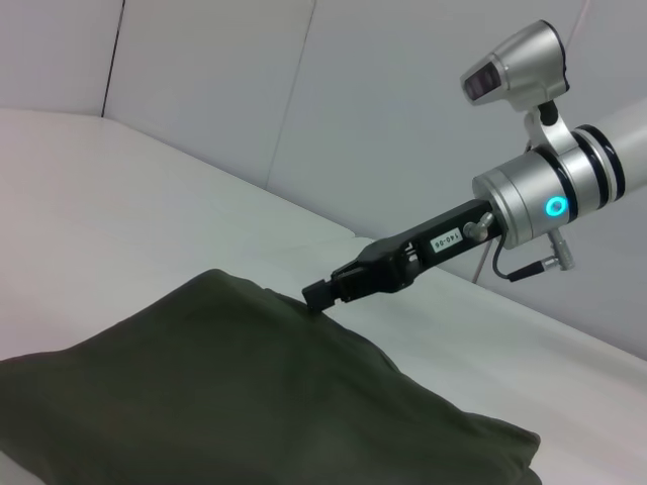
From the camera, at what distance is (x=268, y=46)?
1.012 metres

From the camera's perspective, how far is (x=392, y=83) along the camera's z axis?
0.916 m

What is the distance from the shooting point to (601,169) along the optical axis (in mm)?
453

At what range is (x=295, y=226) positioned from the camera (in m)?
0.883

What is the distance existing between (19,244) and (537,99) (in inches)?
17.73

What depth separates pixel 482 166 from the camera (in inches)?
33.96

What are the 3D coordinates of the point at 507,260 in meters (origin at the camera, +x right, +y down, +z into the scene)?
(0.265, 0.019, 0.859)

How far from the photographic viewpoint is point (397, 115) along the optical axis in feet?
3.009

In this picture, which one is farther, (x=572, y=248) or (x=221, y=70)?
(x=221, y=70)

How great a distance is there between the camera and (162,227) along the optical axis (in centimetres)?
70.6

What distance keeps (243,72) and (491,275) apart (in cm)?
52.7

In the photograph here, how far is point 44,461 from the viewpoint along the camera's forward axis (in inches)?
12.40

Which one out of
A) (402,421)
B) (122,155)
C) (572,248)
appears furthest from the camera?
(122,155)

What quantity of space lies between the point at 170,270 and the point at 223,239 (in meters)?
0.142

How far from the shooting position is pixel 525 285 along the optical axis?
850mm

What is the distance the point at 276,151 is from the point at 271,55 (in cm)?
15.5

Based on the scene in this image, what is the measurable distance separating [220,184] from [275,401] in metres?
0.610

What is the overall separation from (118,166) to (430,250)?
1.901 feet

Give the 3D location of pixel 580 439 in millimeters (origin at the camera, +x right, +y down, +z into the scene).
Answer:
(220, 161, 519)

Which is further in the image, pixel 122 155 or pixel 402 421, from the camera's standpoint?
pixel 122 155

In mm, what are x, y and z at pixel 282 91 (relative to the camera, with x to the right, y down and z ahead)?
(-56, -254, 1011)

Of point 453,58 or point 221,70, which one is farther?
point 221,70

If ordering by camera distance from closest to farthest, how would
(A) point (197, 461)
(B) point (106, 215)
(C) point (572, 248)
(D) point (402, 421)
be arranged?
(A) point (197, 461), (D) point (402, 421), (B) point (106, 215), (C) point (572, 248)
